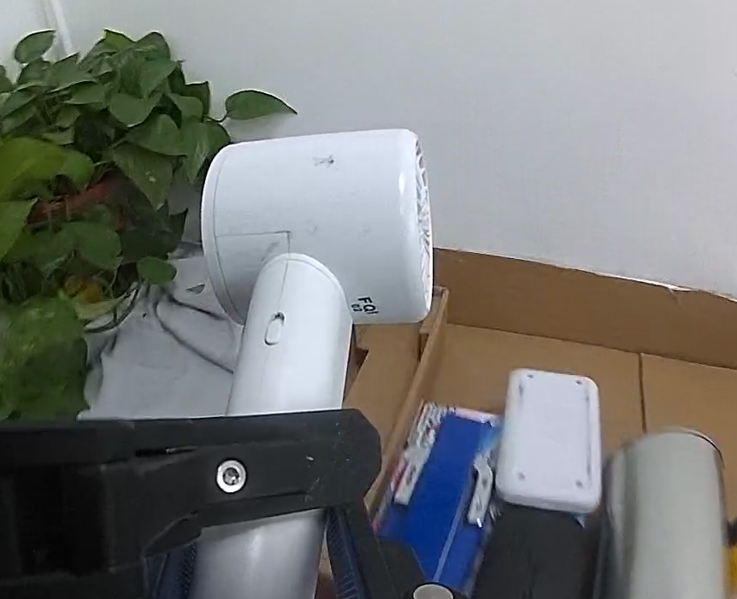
The nearer to the camera, of the grey cylinder near (659, 554) and the blue package near (441, 494), is the grey cylinder.
Judging by eye, pixel (245, 255) is 14.0 cm from the camera.
The camera sees pixel (441, 163) at a depth of 58.5 cm.
